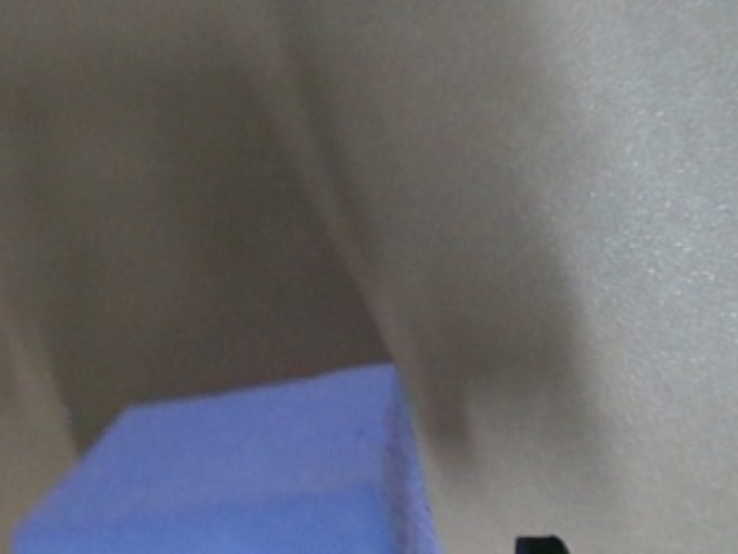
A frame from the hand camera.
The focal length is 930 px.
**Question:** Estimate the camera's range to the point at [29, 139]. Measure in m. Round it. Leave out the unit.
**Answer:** 0.19

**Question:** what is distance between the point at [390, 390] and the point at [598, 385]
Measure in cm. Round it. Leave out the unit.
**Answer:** 4

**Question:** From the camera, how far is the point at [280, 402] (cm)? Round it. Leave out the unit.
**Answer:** 18

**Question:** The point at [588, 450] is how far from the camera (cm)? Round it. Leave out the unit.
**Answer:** 19

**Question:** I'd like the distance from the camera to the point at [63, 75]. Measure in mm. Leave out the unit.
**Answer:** 182

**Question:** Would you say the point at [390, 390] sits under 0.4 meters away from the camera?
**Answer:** yes

